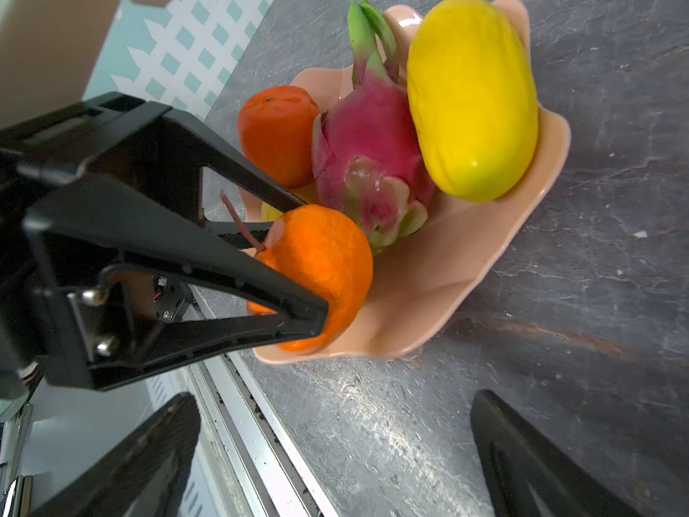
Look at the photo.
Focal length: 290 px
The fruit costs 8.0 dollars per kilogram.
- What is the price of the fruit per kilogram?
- 8.0 dollars
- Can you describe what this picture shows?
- A black robotic gripper is reaching into a scalloped bowl of colorful fruit on a dark gray marbled surface.
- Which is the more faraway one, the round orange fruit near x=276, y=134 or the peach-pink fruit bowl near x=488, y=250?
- The round orange fruit
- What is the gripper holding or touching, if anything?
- An orange fruit
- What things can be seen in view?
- A black gripper, a pinkish bowl, a dragon fruit, a yellow oblong fruit, orange fruits and a gray marbled surface.
